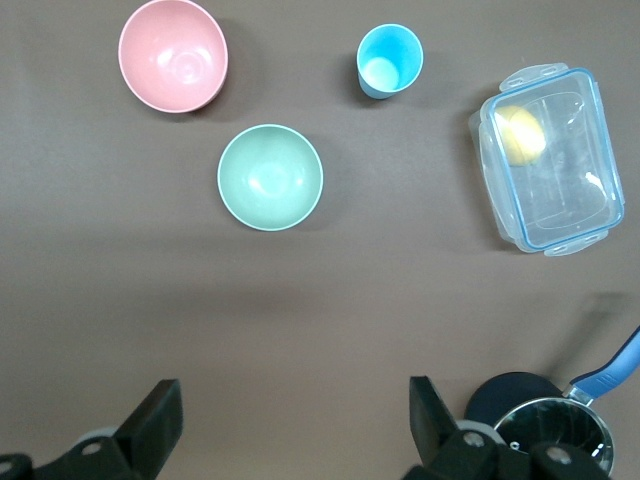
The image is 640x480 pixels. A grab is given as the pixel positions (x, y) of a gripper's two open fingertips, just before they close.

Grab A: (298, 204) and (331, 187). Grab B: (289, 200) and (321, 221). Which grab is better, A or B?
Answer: B

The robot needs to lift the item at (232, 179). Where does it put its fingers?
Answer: [[297, 189], [332, 201]]

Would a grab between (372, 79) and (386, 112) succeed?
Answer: No

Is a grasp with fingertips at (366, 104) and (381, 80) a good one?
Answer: Yes

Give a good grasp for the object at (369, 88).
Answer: [[364, 97], [374, 79]]

